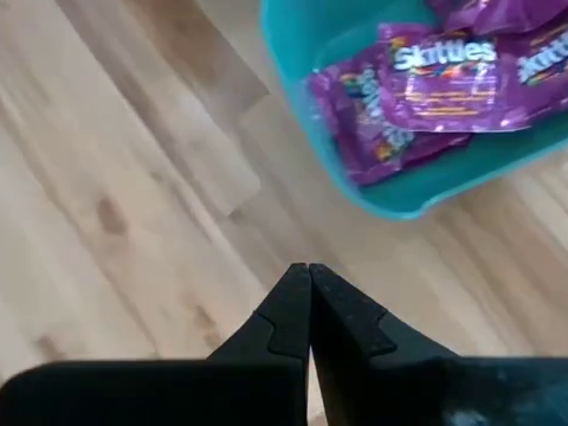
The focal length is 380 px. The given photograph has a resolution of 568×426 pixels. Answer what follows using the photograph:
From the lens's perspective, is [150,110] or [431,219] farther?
[150,110]

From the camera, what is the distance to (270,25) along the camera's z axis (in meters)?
0.191

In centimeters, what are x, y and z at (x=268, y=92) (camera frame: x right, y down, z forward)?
(-1.1, -8.5, 27.2)

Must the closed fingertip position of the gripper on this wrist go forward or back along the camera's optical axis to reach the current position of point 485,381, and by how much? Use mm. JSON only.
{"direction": "back", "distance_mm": 74}

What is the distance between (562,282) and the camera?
0.231 metres

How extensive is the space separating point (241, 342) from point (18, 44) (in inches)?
14.63

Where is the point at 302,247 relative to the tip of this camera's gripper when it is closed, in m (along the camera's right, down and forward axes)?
(0.004, 0.005, 0.153)

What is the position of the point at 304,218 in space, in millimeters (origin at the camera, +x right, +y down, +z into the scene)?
(14, 4, 263)

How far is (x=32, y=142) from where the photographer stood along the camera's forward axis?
0.309m

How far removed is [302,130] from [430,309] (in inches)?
5.65

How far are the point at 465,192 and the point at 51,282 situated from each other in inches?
12.24

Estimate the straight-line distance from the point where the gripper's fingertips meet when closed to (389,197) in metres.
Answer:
0.151

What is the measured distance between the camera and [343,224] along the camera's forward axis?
0.845 ft

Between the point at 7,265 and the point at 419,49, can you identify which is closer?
the point at 419,49

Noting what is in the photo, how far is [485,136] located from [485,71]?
0.038m

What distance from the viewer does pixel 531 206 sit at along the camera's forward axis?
236 millimetres

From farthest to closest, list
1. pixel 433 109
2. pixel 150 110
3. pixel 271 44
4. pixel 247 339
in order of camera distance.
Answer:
pixel 150 110 → pixel 433 109 → pixel 271 44 → pixel 247 339

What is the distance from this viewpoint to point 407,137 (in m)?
0.234

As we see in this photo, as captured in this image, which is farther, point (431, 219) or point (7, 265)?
point (7, 265)

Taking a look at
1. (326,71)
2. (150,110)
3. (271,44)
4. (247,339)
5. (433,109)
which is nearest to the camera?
(247,339)

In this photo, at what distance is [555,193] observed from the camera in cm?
23.4

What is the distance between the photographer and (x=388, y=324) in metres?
0.070

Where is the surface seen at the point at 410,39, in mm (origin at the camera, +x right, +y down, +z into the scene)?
(75, -104, 231)

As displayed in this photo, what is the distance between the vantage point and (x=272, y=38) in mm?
195

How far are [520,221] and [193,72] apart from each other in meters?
0.243

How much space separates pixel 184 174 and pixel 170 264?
67 millimetres

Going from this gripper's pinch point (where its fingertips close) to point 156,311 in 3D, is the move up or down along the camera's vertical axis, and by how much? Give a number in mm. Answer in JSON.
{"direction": "down", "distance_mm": 54}
